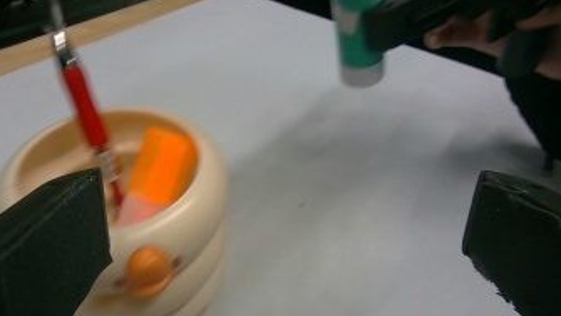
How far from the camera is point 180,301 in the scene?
170 millimetres

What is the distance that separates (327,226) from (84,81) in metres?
0.189

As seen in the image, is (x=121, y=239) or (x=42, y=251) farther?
(x=121, y=239)

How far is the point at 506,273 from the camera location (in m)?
0.079

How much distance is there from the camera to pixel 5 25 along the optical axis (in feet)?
5.554

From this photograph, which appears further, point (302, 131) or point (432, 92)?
point (432, 92)

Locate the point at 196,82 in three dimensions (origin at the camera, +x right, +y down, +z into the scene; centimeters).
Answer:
(-9.3, -8.3, 39.6)

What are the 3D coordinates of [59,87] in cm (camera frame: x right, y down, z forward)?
(-22.8, -7.3, 35.8)

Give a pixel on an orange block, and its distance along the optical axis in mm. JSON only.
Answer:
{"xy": [158, 164], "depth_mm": 175}

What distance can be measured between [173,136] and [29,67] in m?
0.310

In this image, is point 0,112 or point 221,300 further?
point 0,112

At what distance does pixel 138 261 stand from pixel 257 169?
18.2cm

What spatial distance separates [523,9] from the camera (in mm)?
175

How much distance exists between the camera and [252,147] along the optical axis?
0.328 meters

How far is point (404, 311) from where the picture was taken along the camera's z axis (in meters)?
0.232

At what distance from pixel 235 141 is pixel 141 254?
208 millimetres

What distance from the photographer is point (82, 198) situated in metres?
0.071

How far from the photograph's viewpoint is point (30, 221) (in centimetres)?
5.8
